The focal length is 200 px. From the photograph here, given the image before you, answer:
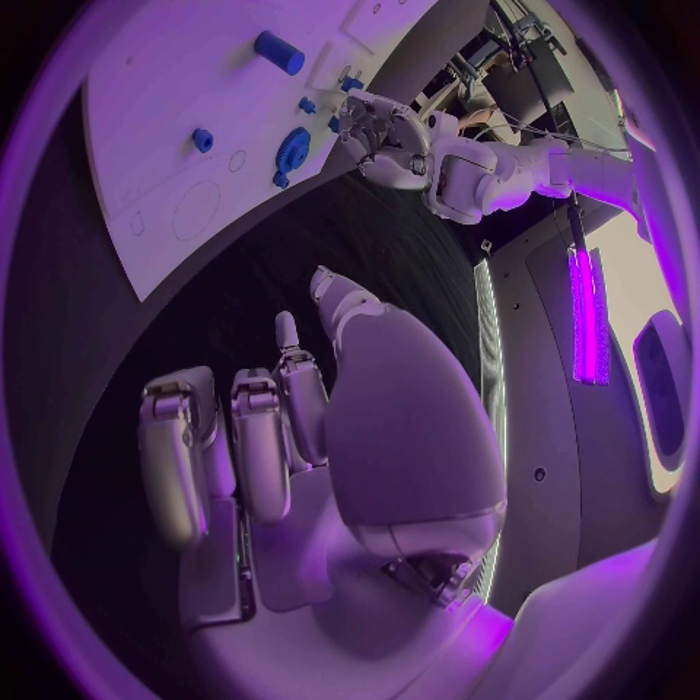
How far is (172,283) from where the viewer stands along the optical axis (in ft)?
0.685

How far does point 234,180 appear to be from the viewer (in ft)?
0.583

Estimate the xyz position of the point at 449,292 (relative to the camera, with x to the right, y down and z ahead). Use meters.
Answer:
(0.897, -0.394, 1.513)

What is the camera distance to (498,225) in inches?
81.24

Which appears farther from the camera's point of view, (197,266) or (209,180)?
(197,266)

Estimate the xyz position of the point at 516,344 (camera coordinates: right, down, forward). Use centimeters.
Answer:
(155.1, -3.7, 136.9)

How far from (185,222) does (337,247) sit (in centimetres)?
67.4

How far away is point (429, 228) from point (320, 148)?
1.763 meters

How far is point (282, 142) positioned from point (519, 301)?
2.338 meters

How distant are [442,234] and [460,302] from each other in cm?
77.3

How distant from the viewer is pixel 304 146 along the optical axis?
21.8 centimetres

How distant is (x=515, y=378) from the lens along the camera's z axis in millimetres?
1244

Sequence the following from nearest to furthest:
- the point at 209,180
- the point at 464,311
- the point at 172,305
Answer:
the point at 209,180 → the point at 172,305 → the point at 464,311

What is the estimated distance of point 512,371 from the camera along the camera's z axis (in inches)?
51.07

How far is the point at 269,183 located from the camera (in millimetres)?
247

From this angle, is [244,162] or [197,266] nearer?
[244,162]

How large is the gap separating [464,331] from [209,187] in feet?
5.850

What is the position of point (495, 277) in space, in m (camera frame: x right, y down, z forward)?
(1.944, -0.749, 2.041)

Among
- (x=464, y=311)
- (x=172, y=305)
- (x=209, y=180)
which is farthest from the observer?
(x=464, y=311)

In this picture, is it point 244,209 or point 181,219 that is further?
point 244,209

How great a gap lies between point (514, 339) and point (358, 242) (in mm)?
1636

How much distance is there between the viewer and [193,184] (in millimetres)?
128

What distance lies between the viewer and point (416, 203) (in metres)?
1.689
